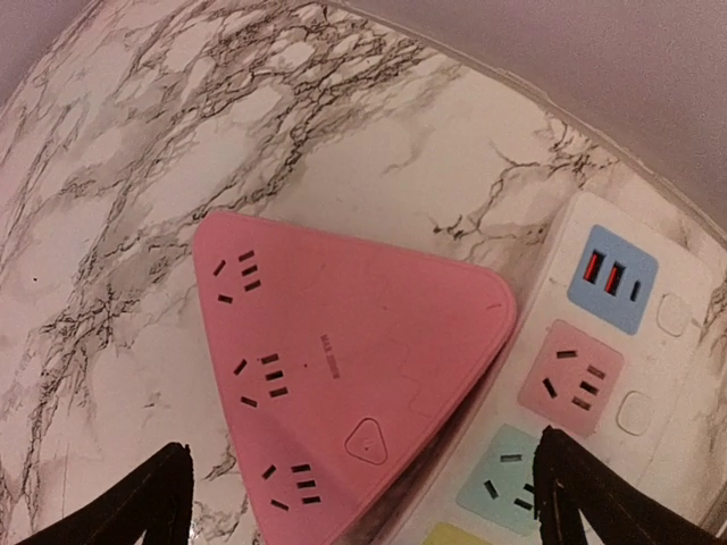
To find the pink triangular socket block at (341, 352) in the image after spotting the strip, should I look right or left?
left
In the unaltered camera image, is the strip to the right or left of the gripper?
right
